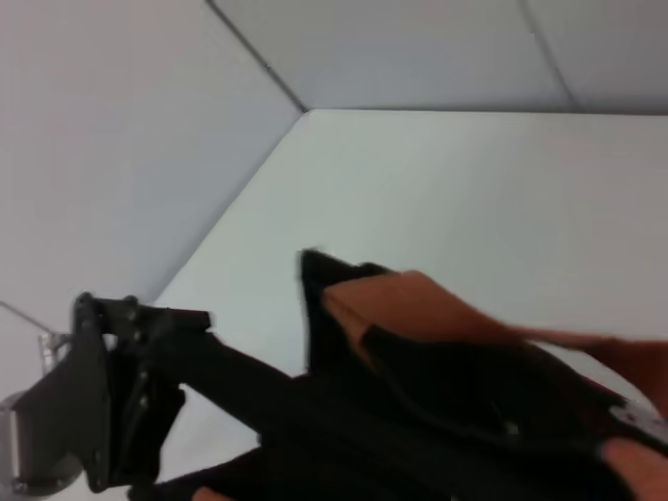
In this photo, of the spot at (555, 235) and the spot at (203, 412), the more distant one is the spot at (203, 412).
When the spot at (444, 102) and the spot at (634, 320) are compared by distance to the camera, the closer is the spot at (634, 320).
Looking through the camera, the spot at (530, 239) is about forty-eight centimetres away.
